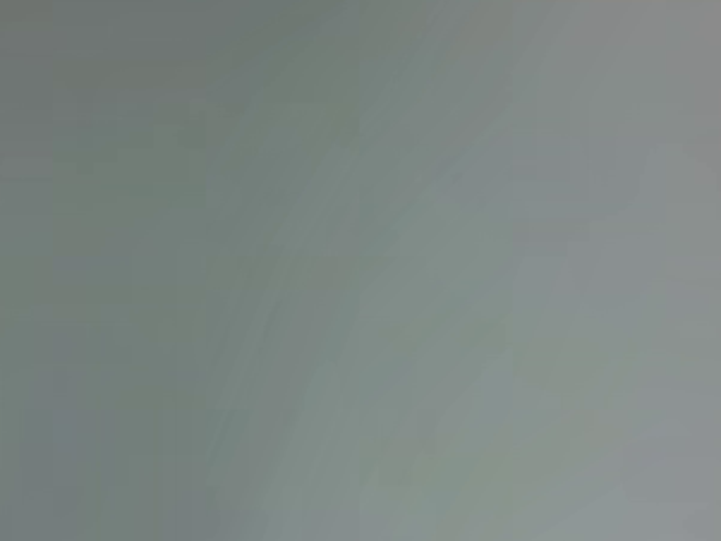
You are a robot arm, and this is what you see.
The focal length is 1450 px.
**Along the viewing direction, how far away is the point at (525, 396), in centimeters? Just the number.**
39.1

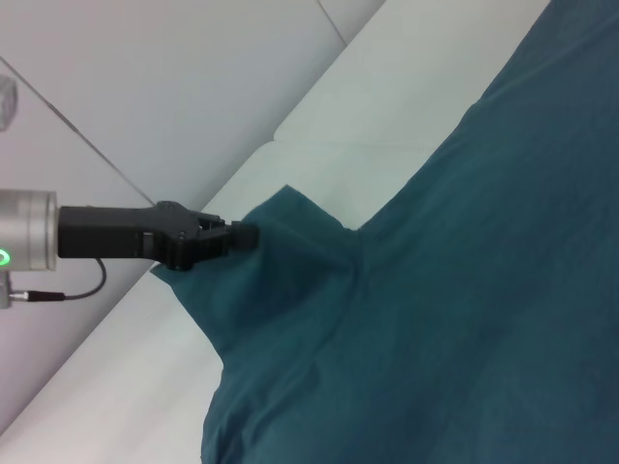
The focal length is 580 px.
**Along the viewing direction, how far away is the point at (73, 159), in centimeters? Just the number.**
71.0

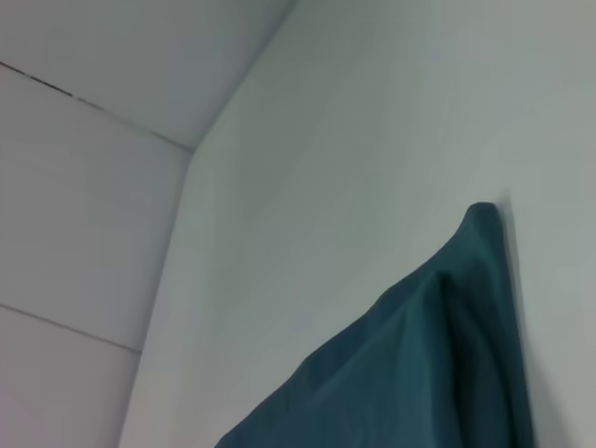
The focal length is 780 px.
**Along the viewing direction, how far away is the point at (107, 97), in centimeters? Just the number.**
124.9

